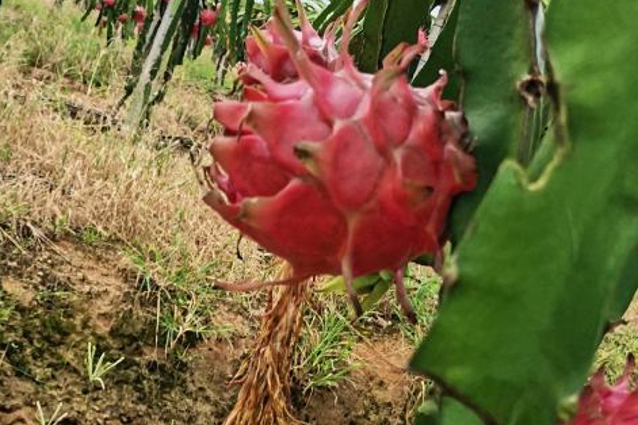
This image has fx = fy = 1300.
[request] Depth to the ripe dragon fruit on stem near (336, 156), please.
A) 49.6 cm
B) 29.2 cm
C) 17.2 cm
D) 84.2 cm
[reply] A) 49.6 cm
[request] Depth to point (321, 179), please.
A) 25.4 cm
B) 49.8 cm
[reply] B) 49.8 cm
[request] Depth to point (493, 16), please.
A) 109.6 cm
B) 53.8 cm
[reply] B) 53.8 cm
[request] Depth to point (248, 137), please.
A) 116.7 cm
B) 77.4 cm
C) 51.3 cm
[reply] C) 51.3 cm
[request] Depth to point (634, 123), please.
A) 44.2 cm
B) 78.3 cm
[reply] A) 44.2 cm
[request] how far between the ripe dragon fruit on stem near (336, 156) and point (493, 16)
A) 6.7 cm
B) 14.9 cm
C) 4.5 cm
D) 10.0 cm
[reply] D) 10.0 cm
